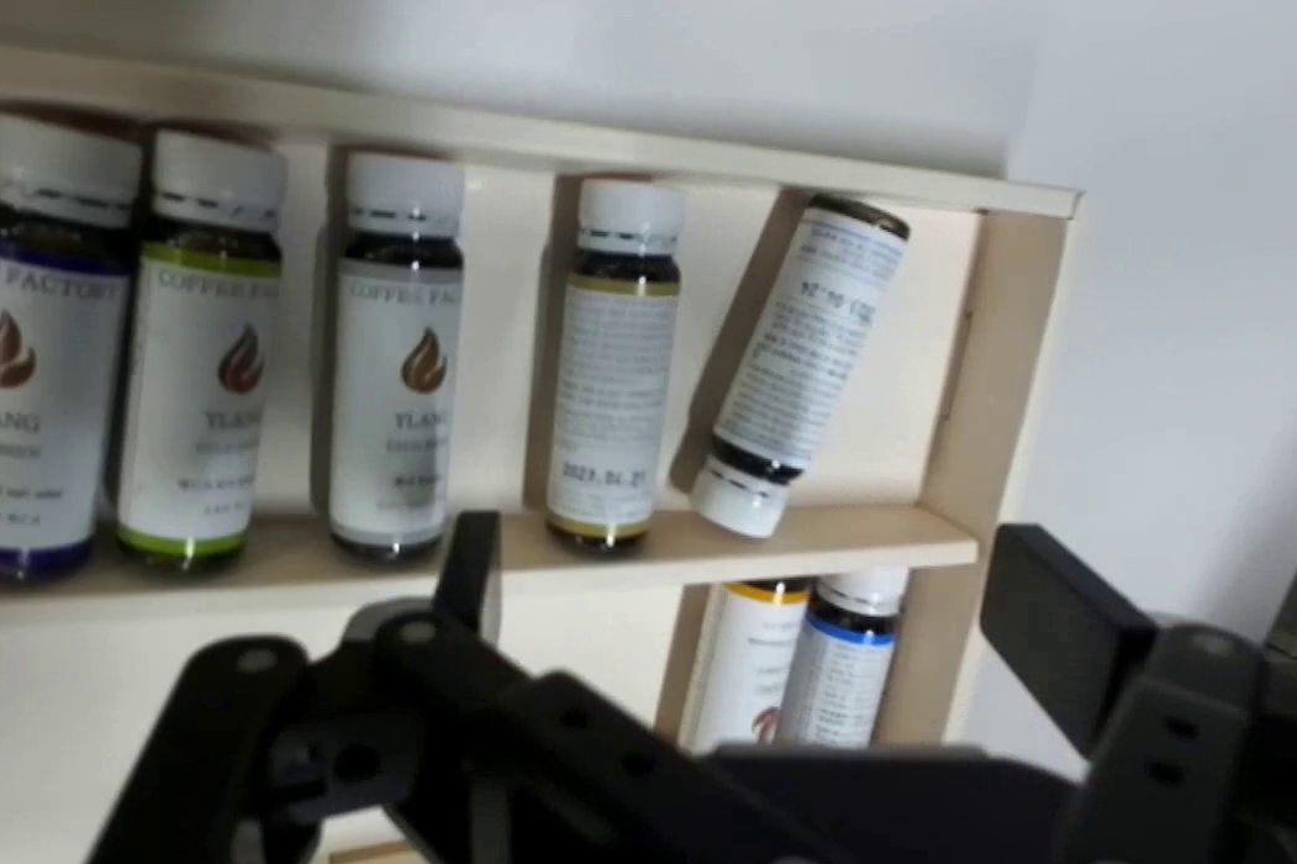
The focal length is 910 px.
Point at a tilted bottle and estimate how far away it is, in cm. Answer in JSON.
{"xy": [811, 340], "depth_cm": 20.2}
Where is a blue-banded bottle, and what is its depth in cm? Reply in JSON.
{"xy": [842, 668], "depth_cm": 23.4}
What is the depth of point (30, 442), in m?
0.154
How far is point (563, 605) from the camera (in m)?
0.223
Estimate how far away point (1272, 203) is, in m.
0.269
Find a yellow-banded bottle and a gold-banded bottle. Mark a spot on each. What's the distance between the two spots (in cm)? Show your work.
Yellow-banded bottle: at (753, 654), depth ≈ 22.1 cm
Gold-banded bottle: at (613, 394), depth ≈ 18.9 cm
Gap in the image plane ≈ 7.1 cm
Depth gap = 22.1 - 18.9 = 3.2 cm
Distance = √(gap in the image plane² + depth gap²) = √(7.1² + 3.2²) = 7.8 cm
